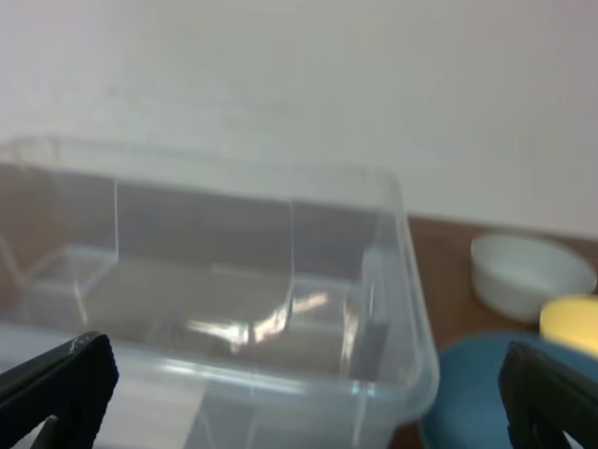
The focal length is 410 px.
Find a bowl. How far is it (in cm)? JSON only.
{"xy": [527, 272], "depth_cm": 48.8}
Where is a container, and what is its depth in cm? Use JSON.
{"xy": [232, 262], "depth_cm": 45.8}
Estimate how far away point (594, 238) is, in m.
0.586
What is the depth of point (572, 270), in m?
0.456
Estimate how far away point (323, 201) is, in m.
0.409
